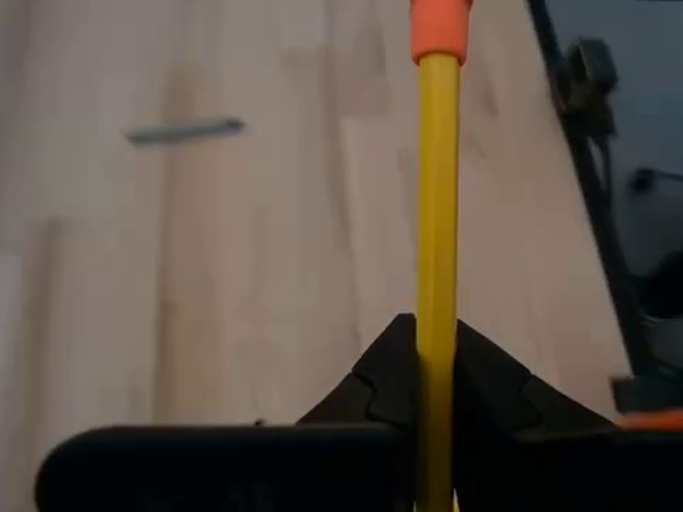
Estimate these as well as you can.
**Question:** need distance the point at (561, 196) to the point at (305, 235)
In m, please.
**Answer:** 0.221

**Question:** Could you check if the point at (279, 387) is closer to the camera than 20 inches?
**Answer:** yes

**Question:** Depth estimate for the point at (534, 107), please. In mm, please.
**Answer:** 413

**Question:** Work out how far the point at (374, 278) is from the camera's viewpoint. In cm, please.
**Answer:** 35.0

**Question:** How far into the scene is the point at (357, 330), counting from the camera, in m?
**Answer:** 0.335

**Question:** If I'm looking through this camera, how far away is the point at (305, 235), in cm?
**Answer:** 36.0

